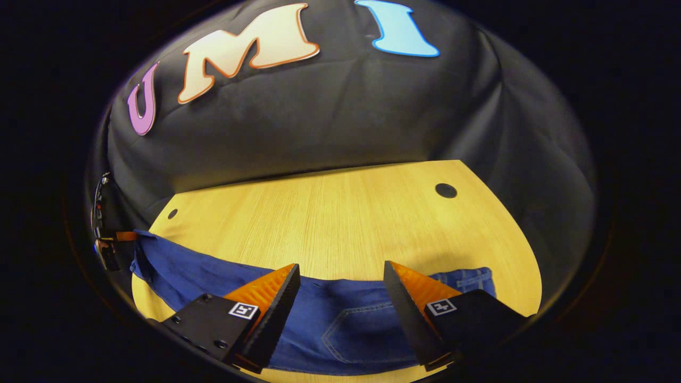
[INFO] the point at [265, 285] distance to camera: 99 mm
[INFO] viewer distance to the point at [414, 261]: 228 mm
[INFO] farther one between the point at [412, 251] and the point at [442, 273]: The point at [412, 251]
